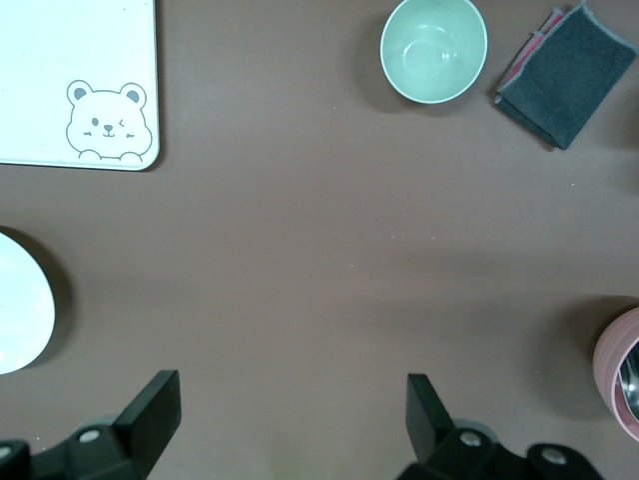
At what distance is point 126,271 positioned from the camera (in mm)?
548

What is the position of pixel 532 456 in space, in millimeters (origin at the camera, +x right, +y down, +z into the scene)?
(53, 54, 97)

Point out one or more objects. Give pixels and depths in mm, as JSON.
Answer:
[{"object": "pink bowl", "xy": [621, 373], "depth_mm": 502}, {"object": "white plate", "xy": [18, 318], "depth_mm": 559}]

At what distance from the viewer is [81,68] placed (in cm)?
49.1

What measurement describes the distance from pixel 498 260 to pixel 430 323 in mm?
128

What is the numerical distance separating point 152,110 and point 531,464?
0.535 metres

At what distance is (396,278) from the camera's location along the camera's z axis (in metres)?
0.539

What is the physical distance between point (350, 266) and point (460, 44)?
30.6 cm

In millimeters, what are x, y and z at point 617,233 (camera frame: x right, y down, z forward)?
(400, -11, 518)

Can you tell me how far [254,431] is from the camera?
1.958 ft

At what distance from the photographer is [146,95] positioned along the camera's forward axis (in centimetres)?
49.4

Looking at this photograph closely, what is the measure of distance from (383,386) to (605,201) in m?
0.398

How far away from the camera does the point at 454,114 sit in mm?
493

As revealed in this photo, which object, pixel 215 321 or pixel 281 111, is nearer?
pixel 281 111

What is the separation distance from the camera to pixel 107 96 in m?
0.496

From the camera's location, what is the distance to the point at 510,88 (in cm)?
46.1

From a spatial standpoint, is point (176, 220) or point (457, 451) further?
point (176, 220)

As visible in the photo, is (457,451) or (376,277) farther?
(376,277)
